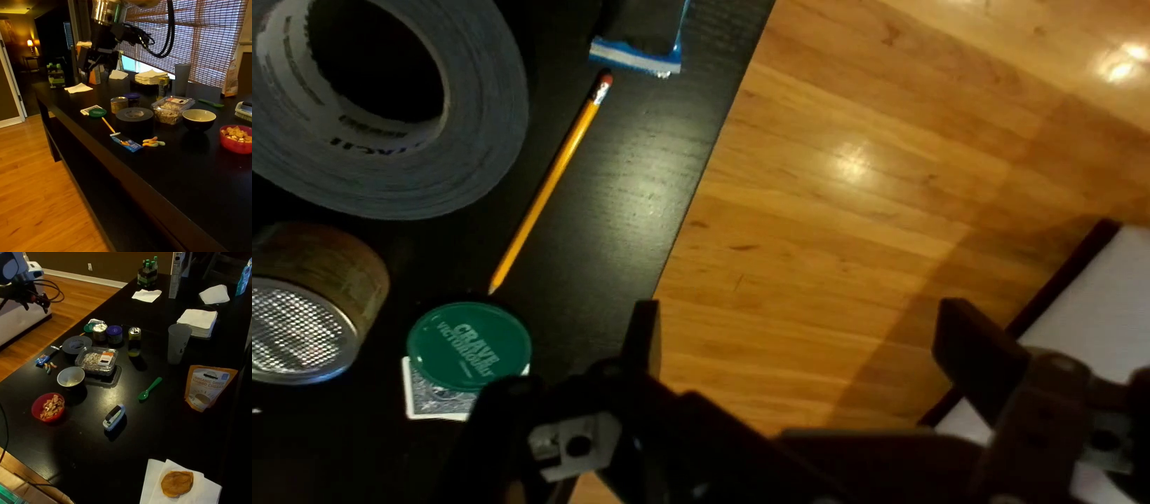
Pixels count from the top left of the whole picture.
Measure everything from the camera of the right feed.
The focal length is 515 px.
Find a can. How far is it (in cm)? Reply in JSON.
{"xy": [322, 279], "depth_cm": 29.4}
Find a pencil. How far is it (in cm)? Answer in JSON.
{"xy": [550, 186], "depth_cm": 33.7}
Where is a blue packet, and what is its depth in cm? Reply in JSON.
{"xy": [636, 56], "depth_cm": 28.8}
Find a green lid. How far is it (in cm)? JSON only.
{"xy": [468, 346], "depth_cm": 39.0}
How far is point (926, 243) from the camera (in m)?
1.40
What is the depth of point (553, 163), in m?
0.33
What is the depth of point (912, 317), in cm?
155.7
